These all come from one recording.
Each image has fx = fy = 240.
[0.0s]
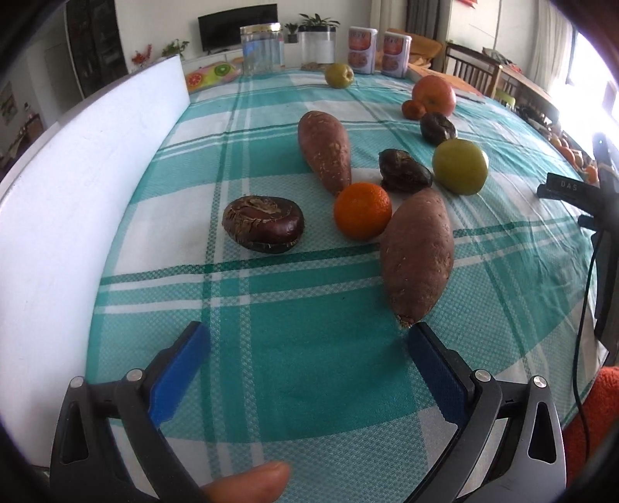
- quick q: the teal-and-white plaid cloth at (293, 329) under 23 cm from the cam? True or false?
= true
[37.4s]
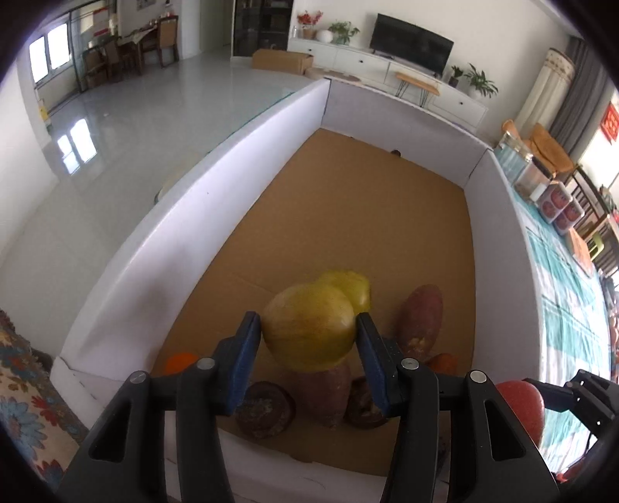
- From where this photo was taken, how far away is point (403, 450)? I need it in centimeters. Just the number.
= 4.0
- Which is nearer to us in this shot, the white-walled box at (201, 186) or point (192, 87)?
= white-walled box at (201, 186)
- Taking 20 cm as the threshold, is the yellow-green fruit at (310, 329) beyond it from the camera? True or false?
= false
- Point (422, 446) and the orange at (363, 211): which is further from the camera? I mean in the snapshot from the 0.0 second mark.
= orange at (363, 211)
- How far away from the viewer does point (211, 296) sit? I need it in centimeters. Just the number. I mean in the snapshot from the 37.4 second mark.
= 19.2
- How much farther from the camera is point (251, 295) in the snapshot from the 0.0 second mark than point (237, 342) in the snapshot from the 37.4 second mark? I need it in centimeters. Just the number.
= 3.5
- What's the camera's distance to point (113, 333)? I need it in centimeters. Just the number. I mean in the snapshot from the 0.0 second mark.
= 10.5
